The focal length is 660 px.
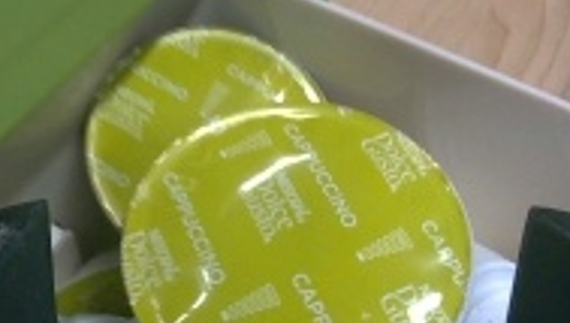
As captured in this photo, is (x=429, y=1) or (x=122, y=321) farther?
(x=429, y=1)

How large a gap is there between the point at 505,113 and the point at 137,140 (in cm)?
7.2

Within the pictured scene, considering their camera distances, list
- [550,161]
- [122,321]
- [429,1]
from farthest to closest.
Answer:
[429,1], [550,161], [122,321]

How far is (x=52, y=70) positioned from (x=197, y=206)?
0.100ft

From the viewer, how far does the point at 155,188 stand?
104 millimetres

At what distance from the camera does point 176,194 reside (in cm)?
10.4

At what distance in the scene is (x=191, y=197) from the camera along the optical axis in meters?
0.103

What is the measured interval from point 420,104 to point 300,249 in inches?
2.12

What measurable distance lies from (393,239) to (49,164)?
71 millimetres

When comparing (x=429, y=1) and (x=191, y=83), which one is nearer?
(x=191, y=83)

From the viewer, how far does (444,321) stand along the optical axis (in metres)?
0.094

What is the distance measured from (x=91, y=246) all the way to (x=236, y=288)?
0.059m

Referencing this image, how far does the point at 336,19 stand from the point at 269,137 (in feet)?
0.126

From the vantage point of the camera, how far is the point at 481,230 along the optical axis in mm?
151

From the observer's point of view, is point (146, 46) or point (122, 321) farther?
point (146, 46)

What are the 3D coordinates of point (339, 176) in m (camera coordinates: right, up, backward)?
(0.008, -0.003, -0.106)

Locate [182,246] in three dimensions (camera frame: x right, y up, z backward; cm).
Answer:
(-1.6, -1.3, -9.9)

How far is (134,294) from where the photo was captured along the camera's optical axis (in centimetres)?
9.5

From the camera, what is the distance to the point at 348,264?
0.097m

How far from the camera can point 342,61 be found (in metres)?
0.141

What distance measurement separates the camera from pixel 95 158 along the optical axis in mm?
129

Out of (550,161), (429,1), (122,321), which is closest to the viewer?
(122,321)

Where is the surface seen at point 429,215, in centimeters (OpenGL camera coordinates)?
(2.2, -0.9, -10.3)
